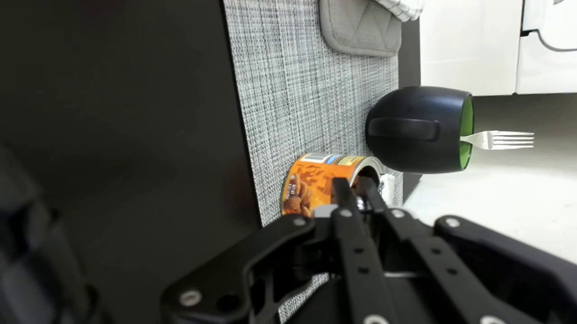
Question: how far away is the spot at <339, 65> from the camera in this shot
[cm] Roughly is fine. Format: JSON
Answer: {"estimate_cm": 34}

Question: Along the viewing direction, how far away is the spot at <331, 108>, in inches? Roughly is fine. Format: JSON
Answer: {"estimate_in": 13}

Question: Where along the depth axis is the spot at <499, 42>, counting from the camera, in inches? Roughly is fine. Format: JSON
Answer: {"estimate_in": 23}

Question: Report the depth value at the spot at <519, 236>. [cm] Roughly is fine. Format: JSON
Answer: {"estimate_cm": 46}

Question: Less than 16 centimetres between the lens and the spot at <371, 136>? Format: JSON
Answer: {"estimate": false}

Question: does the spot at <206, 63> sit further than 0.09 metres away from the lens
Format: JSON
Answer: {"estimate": true}

